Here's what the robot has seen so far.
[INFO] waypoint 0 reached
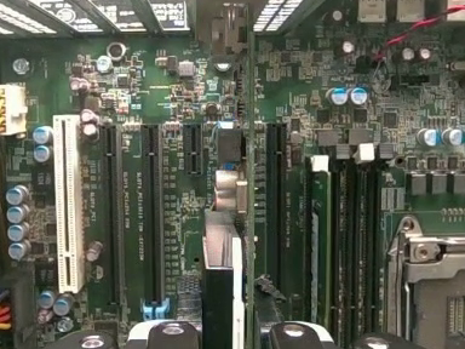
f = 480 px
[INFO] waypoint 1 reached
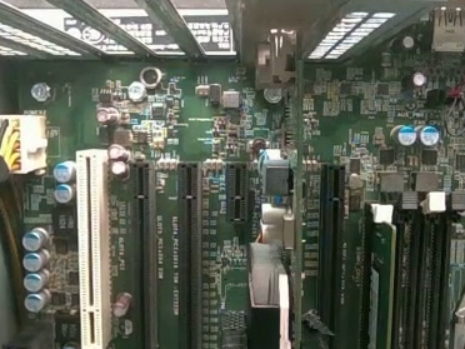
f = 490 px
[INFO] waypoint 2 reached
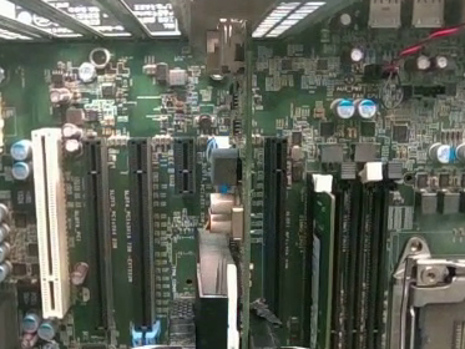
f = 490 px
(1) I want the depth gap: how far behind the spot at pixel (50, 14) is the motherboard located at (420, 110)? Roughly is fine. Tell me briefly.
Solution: By about 86 millimeters.
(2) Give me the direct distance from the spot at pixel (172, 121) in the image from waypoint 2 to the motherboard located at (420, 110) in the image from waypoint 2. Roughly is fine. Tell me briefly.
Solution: ~113 millimeters
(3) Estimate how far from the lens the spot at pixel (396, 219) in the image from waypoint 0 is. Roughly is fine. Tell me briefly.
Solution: Around 248 millimeters.
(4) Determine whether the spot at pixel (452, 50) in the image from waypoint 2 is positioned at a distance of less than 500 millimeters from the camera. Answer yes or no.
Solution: Yes
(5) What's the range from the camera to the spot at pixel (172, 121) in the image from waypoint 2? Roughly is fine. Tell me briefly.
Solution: The depth is 222 millimeters.
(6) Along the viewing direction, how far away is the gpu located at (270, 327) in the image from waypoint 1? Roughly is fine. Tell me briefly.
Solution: 124 millimeters from the camera.
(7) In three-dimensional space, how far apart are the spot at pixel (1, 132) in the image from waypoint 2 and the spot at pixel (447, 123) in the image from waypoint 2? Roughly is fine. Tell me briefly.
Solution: My estimate is 202 millimeters.
